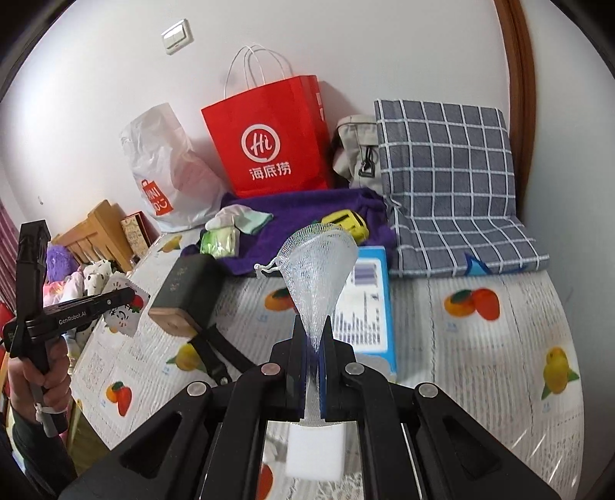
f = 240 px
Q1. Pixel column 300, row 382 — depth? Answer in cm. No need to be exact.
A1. 7 cm

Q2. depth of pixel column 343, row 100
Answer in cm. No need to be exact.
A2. 43 cm

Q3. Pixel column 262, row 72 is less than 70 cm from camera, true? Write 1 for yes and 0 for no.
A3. 1

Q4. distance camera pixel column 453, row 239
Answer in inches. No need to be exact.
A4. 12 in

